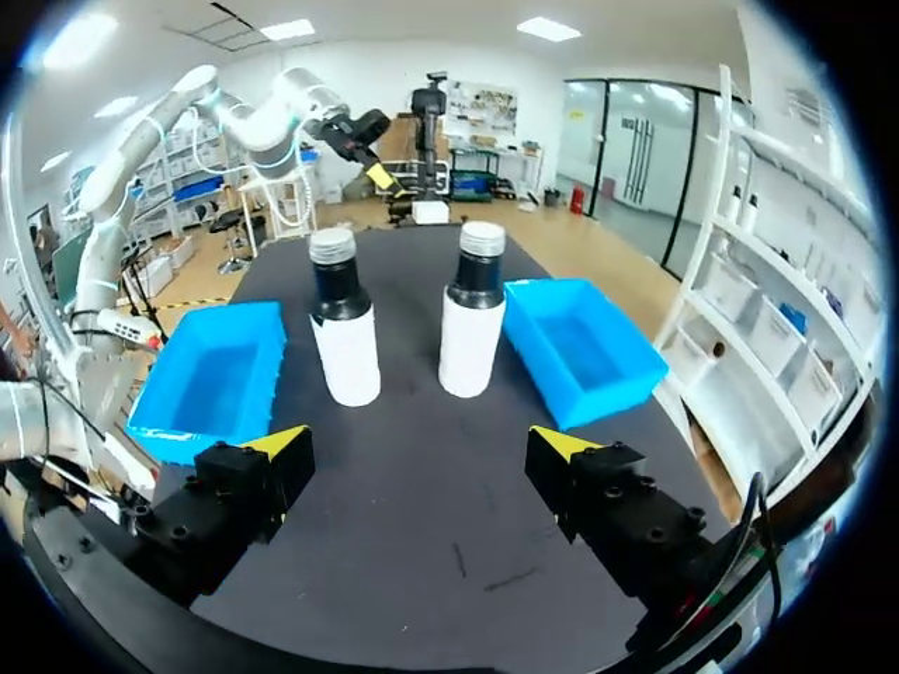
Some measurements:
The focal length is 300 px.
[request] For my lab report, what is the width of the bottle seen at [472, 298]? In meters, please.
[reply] 0.059 meters or so.
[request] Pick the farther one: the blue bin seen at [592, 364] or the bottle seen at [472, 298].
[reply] The blue bin is farther.
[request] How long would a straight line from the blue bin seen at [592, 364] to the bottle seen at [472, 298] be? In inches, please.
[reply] Somewhere around 9.8 inches.
